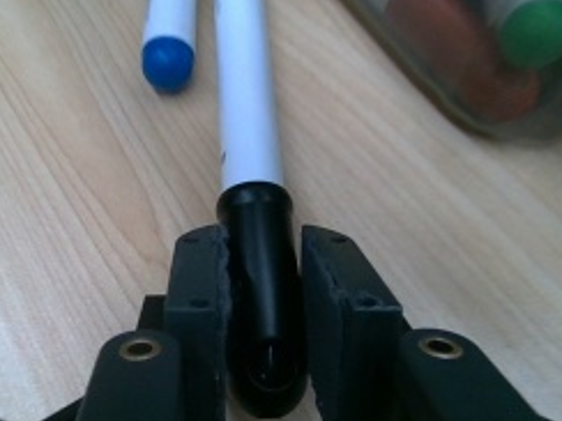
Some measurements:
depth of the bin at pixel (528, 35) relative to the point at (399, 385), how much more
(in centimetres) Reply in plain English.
The difference in camera distance, the bin at pixel (528, 35) minus the point at (399, 385), is 5.1 centimetres.
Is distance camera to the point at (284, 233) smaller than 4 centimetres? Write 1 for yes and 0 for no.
0
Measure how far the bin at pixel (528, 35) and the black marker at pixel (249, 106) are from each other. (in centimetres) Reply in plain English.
The direct distance between the bin at pixel (528, 35) and the black marker at pixel (249, 106) works out to 6.4 centimetres.
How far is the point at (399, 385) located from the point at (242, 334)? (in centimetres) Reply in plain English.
In the real scene, the point at (399, 385) and the point at (242, 334) are separated by 2.8 centimetres, point to point.
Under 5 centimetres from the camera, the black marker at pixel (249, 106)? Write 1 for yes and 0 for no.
0
